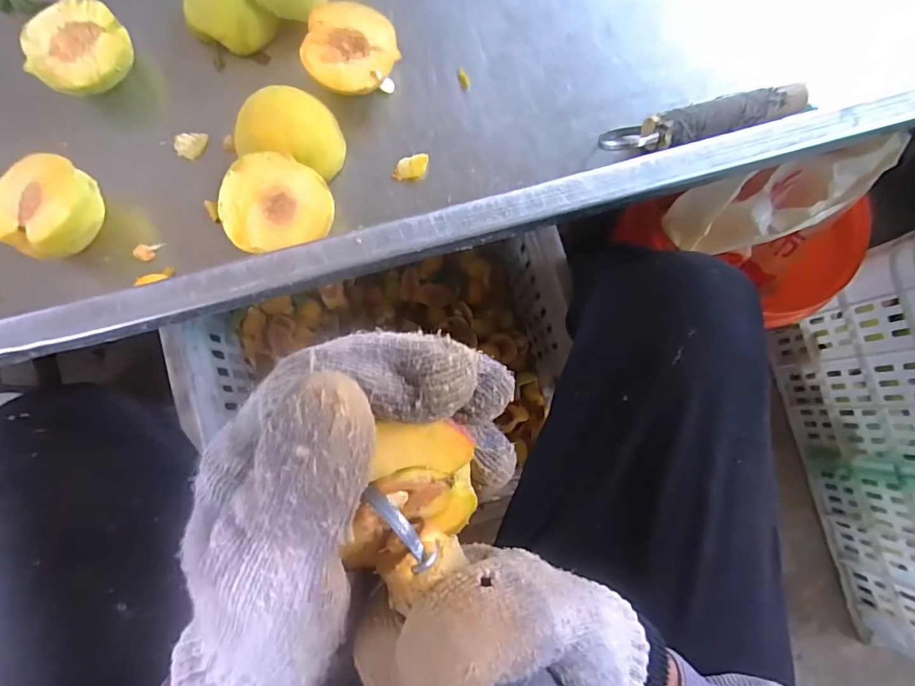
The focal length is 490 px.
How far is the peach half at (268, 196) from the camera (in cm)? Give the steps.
Opposite edges: (217, 202), (334, 202)
Real span ≈ 7.2 cm
Span in the image = 334 - 217 = 117 px
Depth = focal length * real span / span in the image = 490 * 7.2 / 117 = 30.2 cm
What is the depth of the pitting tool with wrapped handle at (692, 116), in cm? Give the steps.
Opposite edges: (598, 147), (808, 94)
Real span ≈ 14.8 cm
Span in the image = sqrt((808 - 598)^2 + (147 - 94)^2) = 217 px
Depth = focal length * real span / span in the image = 490 * 14.8 / 217 = 33.4 cm
